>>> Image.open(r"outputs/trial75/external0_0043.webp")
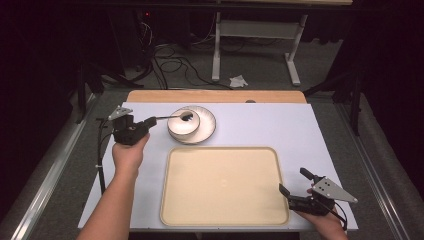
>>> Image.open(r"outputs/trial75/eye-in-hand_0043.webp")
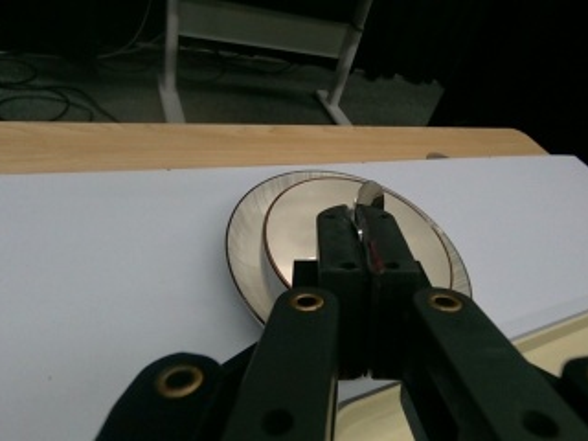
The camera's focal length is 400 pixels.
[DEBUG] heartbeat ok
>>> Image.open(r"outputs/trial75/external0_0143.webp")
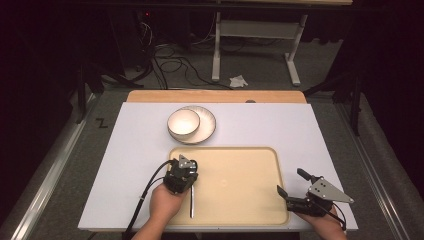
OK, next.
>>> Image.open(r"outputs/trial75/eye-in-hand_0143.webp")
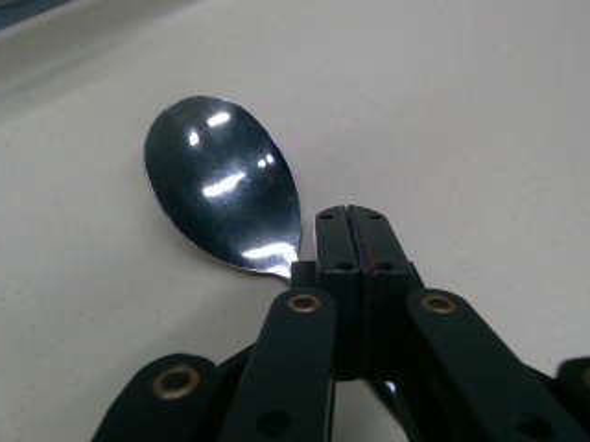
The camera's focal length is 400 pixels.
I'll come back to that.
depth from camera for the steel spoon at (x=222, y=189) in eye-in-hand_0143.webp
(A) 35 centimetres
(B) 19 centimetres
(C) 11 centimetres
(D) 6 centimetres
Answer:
(C) 11 centimetres
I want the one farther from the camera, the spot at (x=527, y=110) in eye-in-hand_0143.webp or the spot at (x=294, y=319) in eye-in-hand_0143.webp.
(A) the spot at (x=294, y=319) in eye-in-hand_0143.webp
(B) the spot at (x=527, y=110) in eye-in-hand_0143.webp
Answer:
(B) the spot at (x=527, y=110) in eye-in-hand_0143.webp
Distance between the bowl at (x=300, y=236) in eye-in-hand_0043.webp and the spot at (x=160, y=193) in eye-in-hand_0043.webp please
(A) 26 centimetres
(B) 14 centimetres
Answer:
(B) 14 centimetres
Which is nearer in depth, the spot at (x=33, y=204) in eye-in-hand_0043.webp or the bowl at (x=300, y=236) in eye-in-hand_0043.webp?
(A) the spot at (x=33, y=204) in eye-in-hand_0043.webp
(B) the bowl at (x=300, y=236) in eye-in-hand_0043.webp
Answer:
(B) the bowl at (x=300, y=236) in eye-in-hand_0043.webp
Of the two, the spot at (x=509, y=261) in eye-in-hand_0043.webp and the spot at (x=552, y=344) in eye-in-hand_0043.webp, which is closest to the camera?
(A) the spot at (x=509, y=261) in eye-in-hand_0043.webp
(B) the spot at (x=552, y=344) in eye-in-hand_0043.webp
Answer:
(B) the spot at (x=552, y=344) in eye-in-hand_0043.webp
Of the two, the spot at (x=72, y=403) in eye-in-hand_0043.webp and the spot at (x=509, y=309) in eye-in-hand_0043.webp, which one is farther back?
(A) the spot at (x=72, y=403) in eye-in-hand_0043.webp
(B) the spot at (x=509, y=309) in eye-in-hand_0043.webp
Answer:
(B) the spot at (x=509, y=309) in eye-in-hand_0043.webp
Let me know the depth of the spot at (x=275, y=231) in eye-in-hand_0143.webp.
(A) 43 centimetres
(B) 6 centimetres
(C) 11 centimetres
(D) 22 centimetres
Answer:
(C) 11 centimetres
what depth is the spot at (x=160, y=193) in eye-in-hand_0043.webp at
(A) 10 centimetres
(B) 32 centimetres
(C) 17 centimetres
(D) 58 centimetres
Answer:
(B) 32 centimetres
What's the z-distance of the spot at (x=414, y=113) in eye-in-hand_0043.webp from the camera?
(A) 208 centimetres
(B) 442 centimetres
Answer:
(A) 208 centimetres
